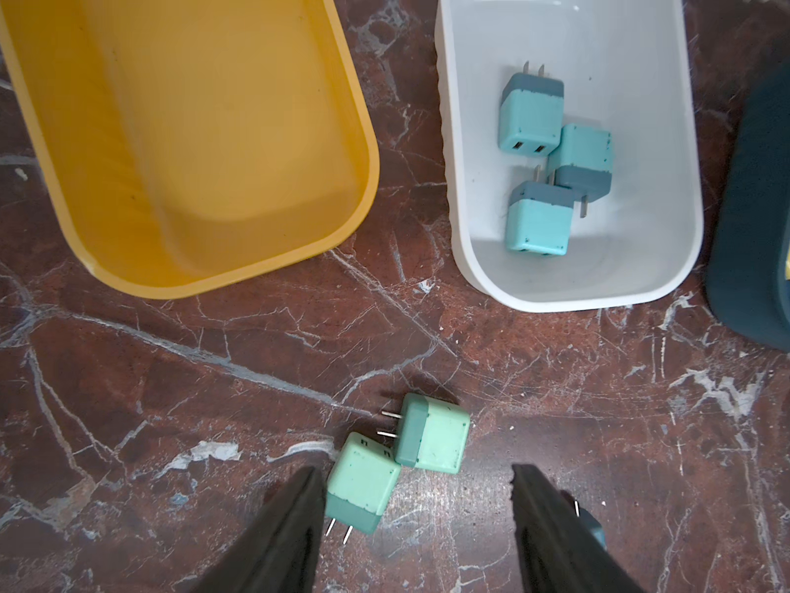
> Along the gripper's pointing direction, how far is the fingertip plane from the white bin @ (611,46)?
26.0 cm or so.
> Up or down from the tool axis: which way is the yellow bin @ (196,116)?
For pointing at the yellow bin @ (196,116), the required vertical shift in the gripper's own frame is up.
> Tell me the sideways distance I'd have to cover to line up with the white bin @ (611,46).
Looks like 15.7 cm to the right.
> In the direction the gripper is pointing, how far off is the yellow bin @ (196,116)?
Estimated 19.8 cm.
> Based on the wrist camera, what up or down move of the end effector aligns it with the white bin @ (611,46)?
Nudge it 13.4 cm up.
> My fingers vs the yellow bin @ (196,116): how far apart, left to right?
15.4 cm to the left to line up with the yellow bin @ (196,116).
